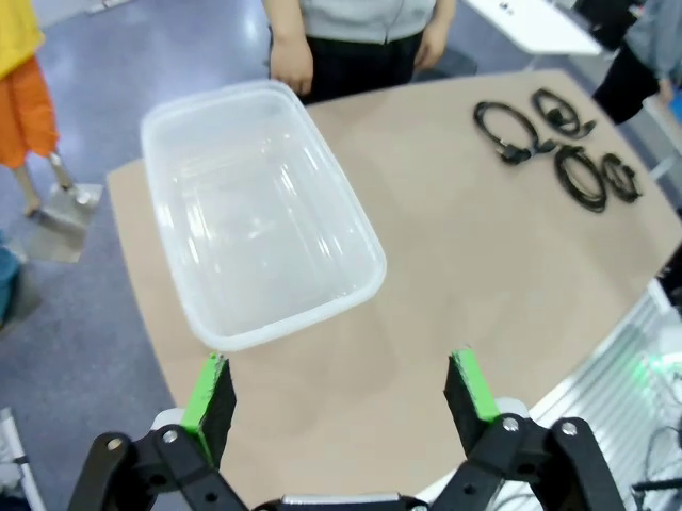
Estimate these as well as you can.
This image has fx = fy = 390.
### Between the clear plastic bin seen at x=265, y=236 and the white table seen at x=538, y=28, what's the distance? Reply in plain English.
That's roughly 1265 mm.

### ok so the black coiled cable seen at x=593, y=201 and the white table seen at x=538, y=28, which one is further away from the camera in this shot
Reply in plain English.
It's the white table.

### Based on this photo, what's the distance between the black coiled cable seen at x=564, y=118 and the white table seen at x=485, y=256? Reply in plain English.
Best guess: 530 mm.

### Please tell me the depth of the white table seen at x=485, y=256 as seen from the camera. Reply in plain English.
Approximately 571 mm.

